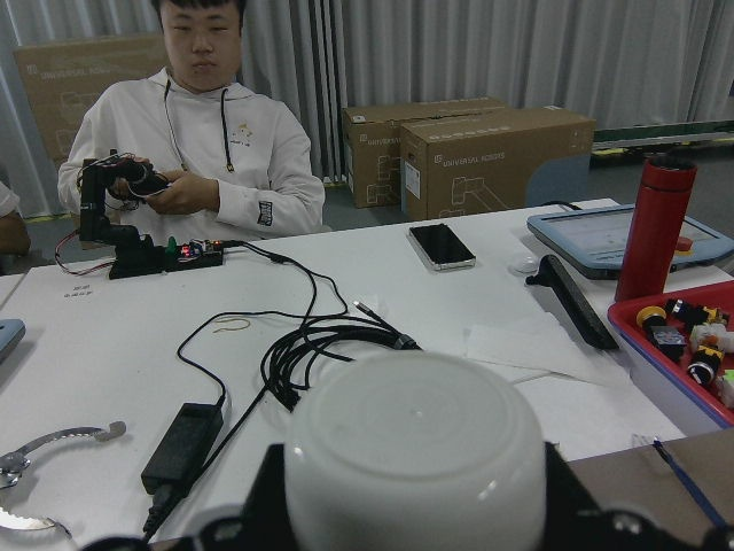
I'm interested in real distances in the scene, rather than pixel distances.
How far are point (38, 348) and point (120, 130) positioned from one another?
2.060 feet

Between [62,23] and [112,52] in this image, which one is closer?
[112,52]

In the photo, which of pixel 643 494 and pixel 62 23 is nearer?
pixel 643 494

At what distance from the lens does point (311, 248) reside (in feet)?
3.282

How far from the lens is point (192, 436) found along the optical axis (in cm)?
56.9

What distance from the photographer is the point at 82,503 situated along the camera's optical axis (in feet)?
1.756

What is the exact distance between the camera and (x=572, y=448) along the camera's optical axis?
574 mm

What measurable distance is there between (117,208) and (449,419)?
110.7 centimetres

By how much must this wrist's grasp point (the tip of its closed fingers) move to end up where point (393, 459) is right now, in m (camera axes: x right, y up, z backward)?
(-0.007, 0.021, 0.051)

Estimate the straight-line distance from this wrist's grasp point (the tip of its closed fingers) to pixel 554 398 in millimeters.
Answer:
530

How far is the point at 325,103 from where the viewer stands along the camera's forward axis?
3.006 metres

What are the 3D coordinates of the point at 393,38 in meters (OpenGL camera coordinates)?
(0.113, 1.294, -2.939)

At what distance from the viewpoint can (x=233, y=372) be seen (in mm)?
703

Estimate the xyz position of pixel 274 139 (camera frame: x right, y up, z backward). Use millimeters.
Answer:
(-237, 317, -1271)

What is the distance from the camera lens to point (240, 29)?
118.4cm

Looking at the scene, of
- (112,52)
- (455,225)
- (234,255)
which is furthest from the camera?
(112,52)

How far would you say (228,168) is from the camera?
1221mm

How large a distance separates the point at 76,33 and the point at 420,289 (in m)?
2.565

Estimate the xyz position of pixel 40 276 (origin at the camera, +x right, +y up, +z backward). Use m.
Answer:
(-0.596, -0.007, -0.947)

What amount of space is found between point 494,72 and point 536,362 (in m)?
2.836

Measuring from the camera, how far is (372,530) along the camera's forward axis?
0.335 ft

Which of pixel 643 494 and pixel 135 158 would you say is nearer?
pixel 643 494

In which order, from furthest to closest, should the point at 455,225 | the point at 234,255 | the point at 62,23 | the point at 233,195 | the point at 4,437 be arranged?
the point at 62,23 > the point at 233,195 > the point at 455,225 > the point at 234,255 > the point at 4,437

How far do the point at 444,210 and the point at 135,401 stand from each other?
6.781ft

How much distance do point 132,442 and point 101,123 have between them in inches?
34.66

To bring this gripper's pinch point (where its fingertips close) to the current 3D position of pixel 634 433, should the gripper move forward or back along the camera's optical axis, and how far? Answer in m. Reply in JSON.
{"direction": "forward", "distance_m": 0.429}

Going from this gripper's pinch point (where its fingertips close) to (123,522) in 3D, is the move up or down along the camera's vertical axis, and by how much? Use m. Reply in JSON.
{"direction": "down", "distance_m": 0.185}
